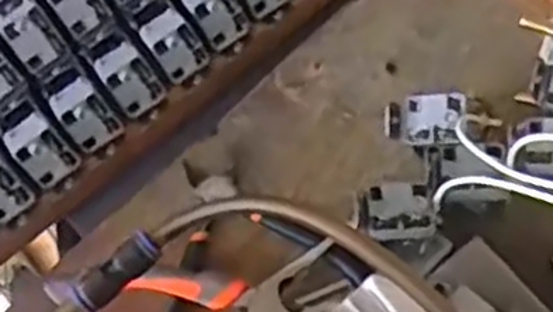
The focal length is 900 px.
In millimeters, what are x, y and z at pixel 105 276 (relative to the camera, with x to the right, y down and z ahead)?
(-68, 48, 363)

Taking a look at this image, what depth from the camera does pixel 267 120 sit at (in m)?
0.489

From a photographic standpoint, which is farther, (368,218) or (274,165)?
(274,165)

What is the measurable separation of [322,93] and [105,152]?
119mm

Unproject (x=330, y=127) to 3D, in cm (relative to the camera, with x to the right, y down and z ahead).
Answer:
(2.9, -1.6, 48.3)

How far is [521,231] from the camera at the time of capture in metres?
0.455

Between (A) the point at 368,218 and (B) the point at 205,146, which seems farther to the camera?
(B) the point at 205,146

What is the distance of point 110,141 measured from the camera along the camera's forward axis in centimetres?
46.5

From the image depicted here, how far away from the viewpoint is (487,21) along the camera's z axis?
0.488 m

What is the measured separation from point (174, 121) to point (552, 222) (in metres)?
0.205

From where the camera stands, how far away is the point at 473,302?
1.171 ft

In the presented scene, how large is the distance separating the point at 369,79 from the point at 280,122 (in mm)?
55

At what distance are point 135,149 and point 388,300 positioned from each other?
177mm

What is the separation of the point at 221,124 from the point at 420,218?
14.3cm

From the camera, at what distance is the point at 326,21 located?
50.4cm

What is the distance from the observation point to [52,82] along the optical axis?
1.541 ft

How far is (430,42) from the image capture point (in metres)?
0.489

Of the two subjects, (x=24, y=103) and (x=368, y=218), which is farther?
(x=24, y=103)

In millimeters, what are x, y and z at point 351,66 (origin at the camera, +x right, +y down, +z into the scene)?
(41, -49, 490)

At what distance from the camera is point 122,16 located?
18.74 inches

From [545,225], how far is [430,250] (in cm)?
6.5
